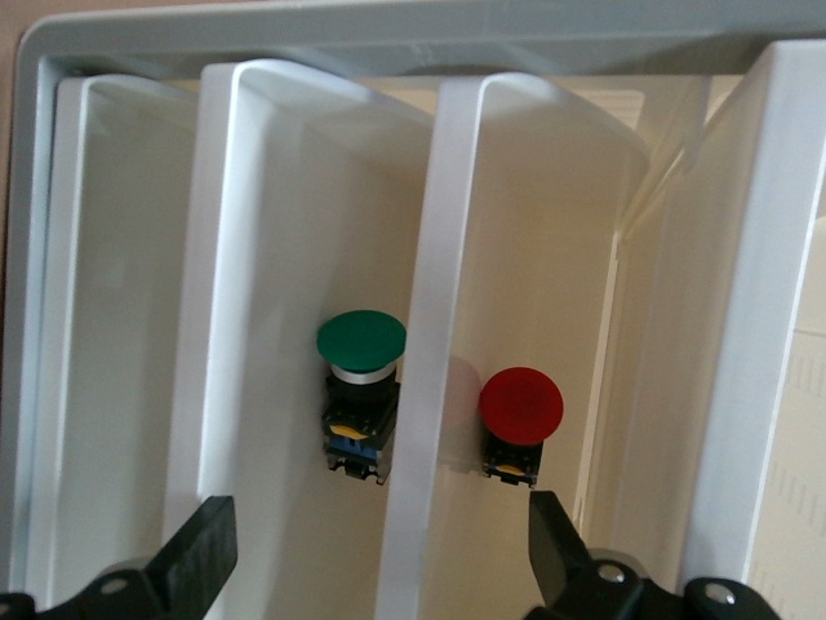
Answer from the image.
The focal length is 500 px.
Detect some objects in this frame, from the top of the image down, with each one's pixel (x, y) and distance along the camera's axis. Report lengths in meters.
white plastic bin: [124, 146], 0.176 m
green push button: [360, 341], 0.208 m
red push button: [520, 406], 0.231 m

